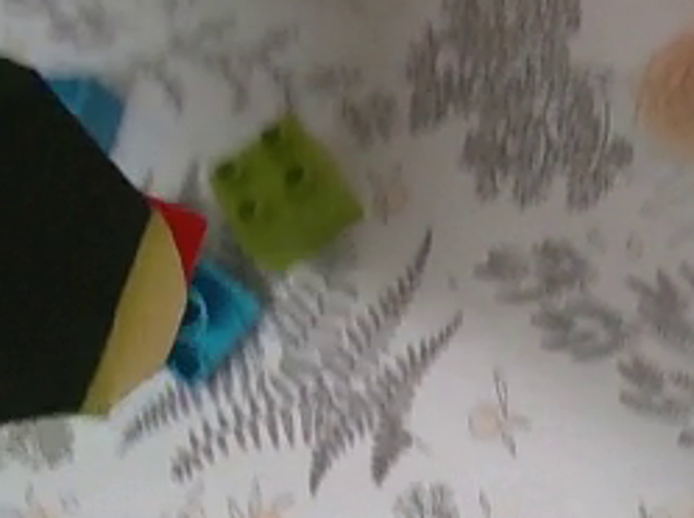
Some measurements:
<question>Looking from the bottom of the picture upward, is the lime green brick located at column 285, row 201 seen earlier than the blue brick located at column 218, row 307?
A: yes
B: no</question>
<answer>B</answer>
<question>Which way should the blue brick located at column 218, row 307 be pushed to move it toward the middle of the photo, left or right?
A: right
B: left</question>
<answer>A</answer>
